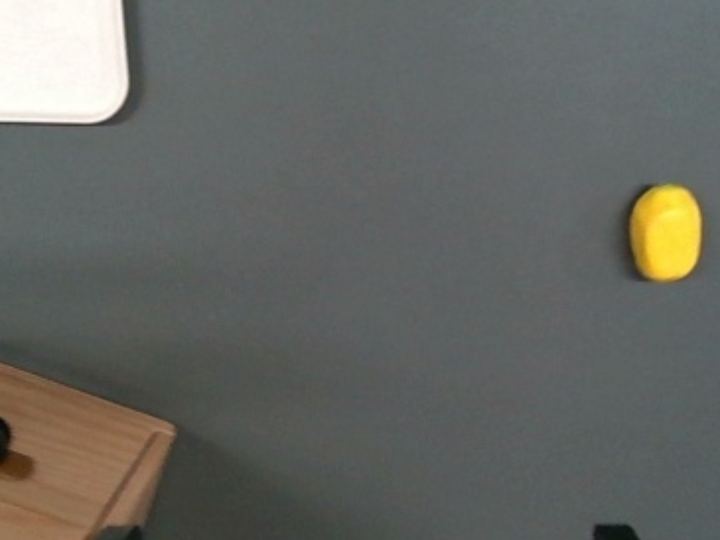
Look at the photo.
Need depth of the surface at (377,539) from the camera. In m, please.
0.726 m
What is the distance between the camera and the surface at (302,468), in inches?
27.7 in
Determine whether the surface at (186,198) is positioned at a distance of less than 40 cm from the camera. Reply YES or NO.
NO
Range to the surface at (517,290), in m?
0.648 m
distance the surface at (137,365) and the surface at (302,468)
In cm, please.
17.5 cm
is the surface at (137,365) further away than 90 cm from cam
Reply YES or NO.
NO
